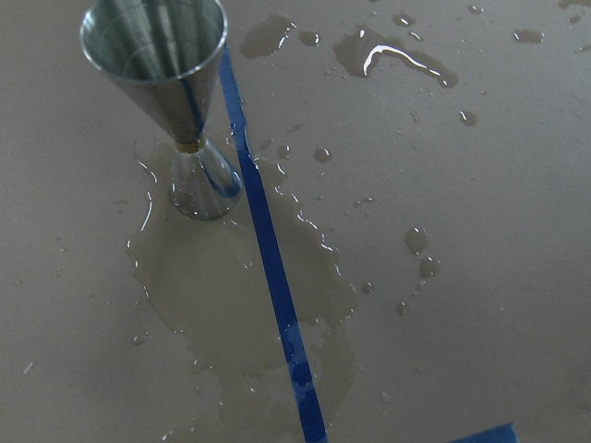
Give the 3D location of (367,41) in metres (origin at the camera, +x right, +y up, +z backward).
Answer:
(0.049, 0.126, -0.295)

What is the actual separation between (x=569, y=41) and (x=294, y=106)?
20.5 cm

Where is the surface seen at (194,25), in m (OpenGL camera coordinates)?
(-0.038, 0.074, -0.161)

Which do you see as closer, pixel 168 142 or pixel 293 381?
pixel 293 381

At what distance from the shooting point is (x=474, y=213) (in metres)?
0.25

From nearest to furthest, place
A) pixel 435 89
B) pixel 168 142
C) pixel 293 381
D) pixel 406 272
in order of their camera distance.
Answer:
pixel 293 381 → pixel 406 272 → pixel 168 142 → pixel 435 89

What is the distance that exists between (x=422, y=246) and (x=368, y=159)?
62 millimetres

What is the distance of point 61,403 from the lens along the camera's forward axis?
0.668 feet

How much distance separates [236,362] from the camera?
214 mm

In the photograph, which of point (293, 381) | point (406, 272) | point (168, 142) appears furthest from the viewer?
point (168, 142)

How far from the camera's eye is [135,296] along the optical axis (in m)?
0.22

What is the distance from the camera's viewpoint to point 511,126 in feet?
0.89

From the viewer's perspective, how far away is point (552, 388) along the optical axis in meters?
0.21

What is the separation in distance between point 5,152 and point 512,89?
0.32 meters

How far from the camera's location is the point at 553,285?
0.23 meters

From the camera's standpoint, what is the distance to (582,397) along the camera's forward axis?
0.697 feet

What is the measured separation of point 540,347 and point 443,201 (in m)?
0.09

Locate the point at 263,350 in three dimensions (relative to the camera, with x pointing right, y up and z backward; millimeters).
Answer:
(-16, -64, -216)

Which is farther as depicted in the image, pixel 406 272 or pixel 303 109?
pixel 303 109

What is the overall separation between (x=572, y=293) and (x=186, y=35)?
23.2 centimetres

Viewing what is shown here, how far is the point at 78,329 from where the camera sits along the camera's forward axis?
217mm

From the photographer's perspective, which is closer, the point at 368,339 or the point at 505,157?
the point at 368,339

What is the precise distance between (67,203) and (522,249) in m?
0.26
